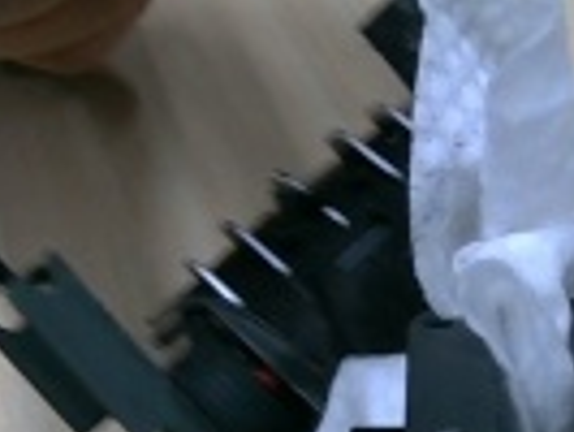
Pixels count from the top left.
<question>is the spot at pixel (476, 429) closer than 5 cm to the camera</question>
<answer>No.</answer>
<question>What's the camera depth reading for the spot at pixel (58, 149), in centimetres?</question>
<answer>22.1 cm.</answer>
<question>Camera-wise, the spot at pixel (131, 347) or the white wipe at (494, 157), which is closer?</question>
<answer>The white wipe at (494, 157).</answer>
<question>How far from the camera would you say the spot at pixel (187, 149) is, in centimetres?</question>
<answer>21.4 cm.</answer>
<question>Report the point-to-point distance between the white wipe at (494, 157) and the spot at pixel (476, 429). [centimetres]</question>
<answer>3.0 cm.</answer>
<question>How far is it from the spot at pixel (131, 347) over to the spot at pixel (58, 149), in centimetres?</question>
<answer>10.0 cm.</answer>
<question>How far away from the viewer does the spot at pixel (455, 54) sit, in centimetres?</question>
<answer>9.8 cm.</answer>
<question>So how far away from us is the spot at pixel (282, 41) in this picture, in centimetres?</question>
<answer>23.5 cm.</answer>
